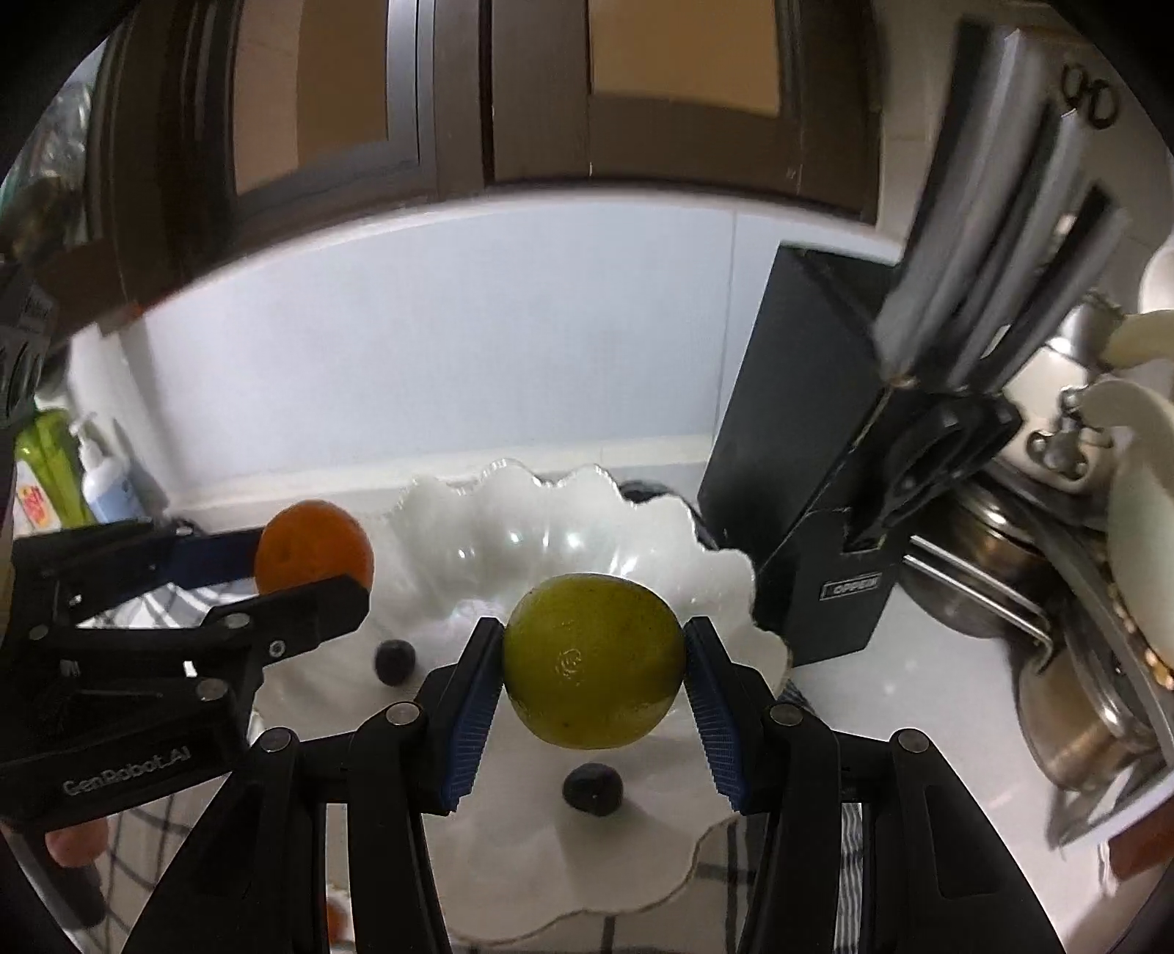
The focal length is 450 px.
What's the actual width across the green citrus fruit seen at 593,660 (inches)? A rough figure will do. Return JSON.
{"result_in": 2}
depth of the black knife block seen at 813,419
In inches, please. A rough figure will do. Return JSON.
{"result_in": 7}
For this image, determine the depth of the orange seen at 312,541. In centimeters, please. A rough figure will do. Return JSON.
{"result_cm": 13}
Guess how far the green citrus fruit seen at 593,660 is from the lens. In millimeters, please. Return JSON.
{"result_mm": 98}
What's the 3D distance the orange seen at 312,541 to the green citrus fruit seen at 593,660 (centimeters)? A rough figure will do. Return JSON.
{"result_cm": 10}
